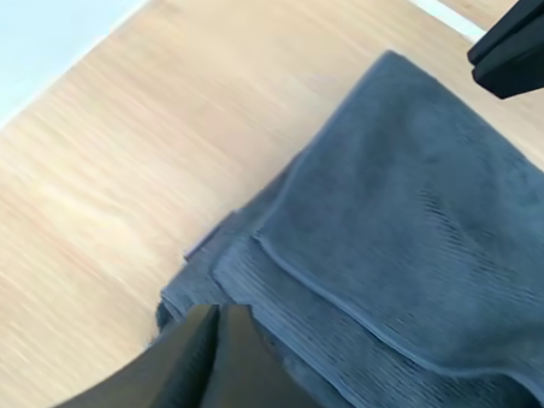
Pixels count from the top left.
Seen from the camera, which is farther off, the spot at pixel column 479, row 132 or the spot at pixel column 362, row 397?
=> Probably the spot at pixel column 479, row 132.
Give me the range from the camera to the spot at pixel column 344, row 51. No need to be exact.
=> Roughly 10 inches from the viewpoint.
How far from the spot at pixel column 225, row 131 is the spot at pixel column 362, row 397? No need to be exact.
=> Roughly 6 inches in a straight line.
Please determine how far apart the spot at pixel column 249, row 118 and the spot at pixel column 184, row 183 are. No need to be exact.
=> Around 2 inches, point to point.
